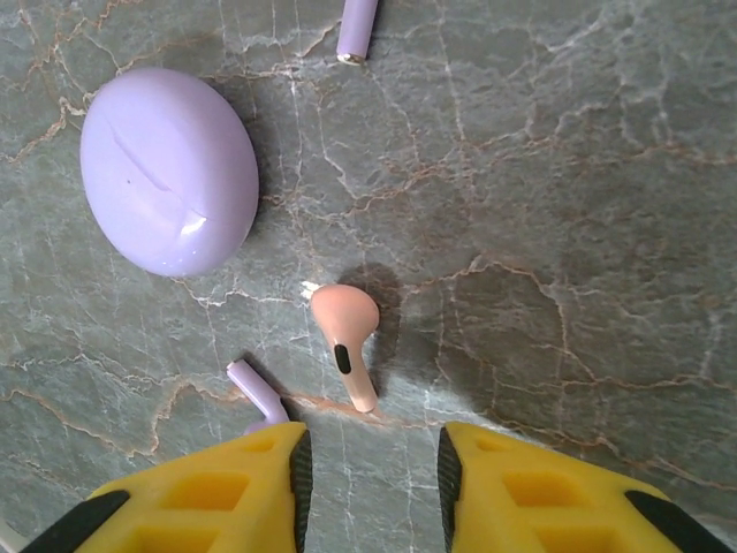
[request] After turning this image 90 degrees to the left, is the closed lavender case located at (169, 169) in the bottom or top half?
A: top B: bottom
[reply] B
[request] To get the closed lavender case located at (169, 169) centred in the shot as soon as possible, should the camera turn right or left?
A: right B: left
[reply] B
